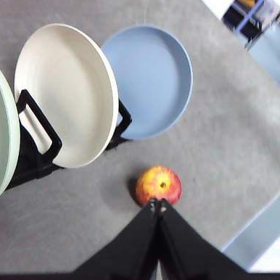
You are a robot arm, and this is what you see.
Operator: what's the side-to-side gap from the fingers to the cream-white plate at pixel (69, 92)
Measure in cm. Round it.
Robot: Left by 12 cm
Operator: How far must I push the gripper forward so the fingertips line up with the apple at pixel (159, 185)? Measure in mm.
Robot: 341 mm
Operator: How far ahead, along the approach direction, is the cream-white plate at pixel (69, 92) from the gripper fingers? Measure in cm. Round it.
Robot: 34 cm
